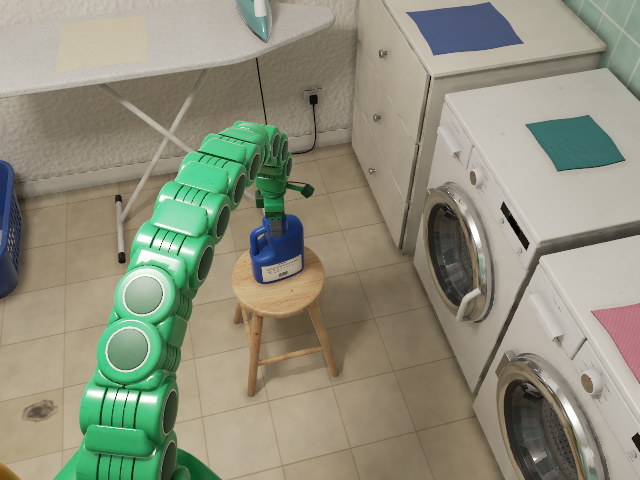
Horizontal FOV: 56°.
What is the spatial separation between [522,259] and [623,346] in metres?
0.353

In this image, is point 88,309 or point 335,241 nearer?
point 88,309

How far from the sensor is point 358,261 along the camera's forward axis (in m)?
2.465

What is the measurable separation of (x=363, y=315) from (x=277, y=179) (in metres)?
1.031

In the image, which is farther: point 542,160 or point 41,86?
point 41,86

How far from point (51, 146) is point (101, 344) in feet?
6.351

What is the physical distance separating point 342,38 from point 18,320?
5.621 feet

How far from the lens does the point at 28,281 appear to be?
2.398m

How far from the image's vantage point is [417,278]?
2410 mm

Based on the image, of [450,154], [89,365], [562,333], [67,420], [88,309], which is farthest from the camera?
[88,309]

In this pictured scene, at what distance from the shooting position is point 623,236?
1.517 m

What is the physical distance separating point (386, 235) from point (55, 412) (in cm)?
143.4

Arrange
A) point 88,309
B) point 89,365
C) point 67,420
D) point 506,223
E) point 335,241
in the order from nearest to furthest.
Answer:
point 506,223 < point 67,420 < point 89,365 < point 88,309 < point 335,241

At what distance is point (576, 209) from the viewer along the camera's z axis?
1.497 meters

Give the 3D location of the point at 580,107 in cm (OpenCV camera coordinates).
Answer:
(76.9, -39.1, 176.0)

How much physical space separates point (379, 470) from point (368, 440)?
0.337 feet

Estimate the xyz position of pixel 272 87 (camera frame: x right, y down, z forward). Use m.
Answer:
(-0.207, -0.664, 2.594)

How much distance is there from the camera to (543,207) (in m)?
1.501

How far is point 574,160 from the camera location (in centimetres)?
160.5

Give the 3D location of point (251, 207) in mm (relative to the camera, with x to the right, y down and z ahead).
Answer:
(-306, -145, 2659)

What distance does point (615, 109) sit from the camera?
1.754m

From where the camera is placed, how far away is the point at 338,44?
251.5 centimetres
